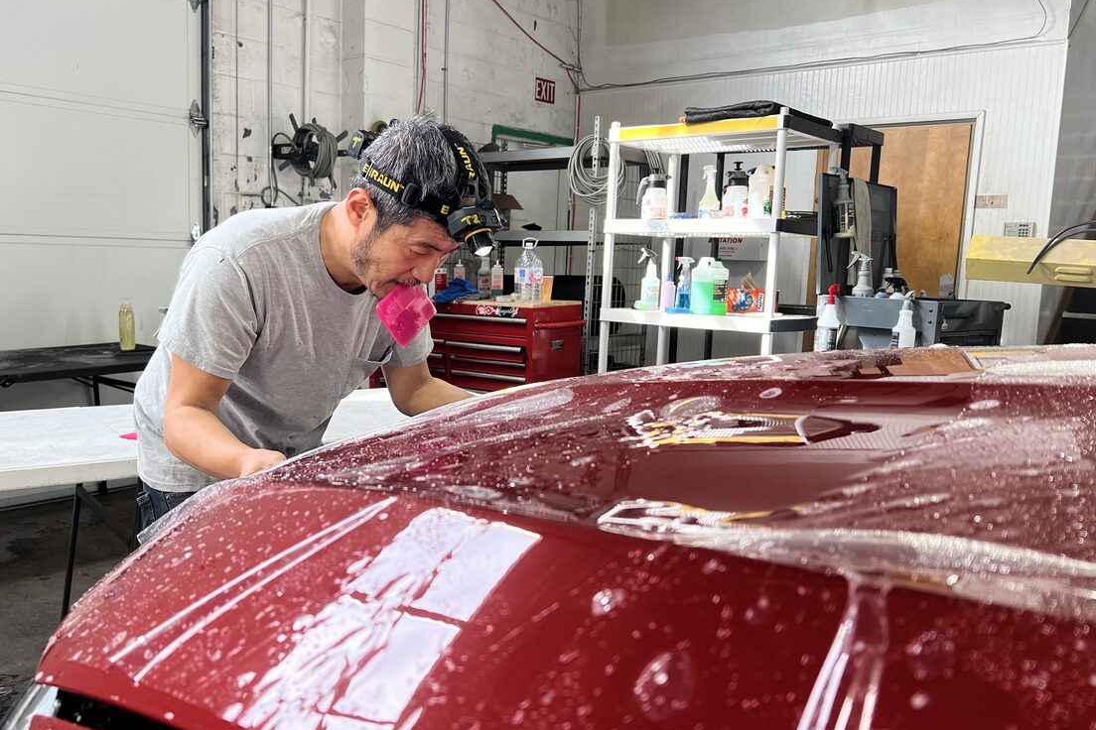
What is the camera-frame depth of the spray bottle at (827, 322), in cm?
352.5
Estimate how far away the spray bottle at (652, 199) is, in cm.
416.8
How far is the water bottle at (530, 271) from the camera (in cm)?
528.5
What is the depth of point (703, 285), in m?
4.035
